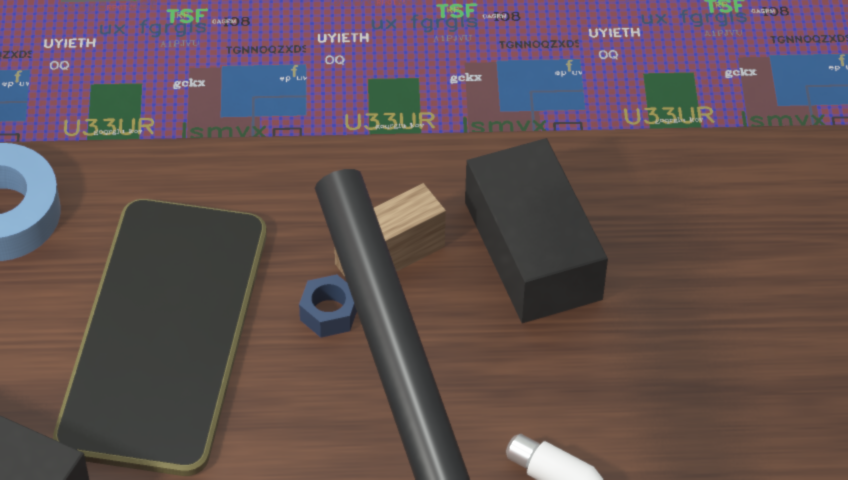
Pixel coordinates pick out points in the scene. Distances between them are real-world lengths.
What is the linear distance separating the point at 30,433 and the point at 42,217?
14.9 cm

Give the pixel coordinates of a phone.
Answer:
[162,337]

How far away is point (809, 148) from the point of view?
3.960ft

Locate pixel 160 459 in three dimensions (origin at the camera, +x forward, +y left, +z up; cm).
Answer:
(107.9, 12.3, -10.2)

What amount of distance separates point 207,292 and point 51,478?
0.149 meters

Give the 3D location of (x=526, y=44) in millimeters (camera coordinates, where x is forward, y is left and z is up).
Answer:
(2394, -106, 202)

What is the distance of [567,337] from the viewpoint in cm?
113.3

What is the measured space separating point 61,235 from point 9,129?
1179 mm

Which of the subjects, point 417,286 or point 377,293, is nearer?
point 377,293

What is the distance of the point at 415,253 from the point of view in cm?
115.4

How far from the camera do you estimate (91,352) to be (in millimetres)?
1115

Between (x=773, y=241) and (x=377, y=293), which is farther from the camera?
(x=773, y=241)

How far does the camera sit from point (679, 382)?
1.118 m

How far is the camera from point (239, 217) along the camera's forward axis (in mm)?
1166

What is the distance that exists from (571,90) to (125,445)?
4.361 feet

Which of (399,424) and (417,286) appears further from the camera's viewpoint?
(417,286)

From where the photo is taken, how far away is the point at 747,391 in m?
1.115

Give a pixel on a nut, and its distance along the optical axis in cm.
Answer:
(327, 319), 112.2 cm

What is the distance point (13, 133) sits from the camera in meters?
2.316
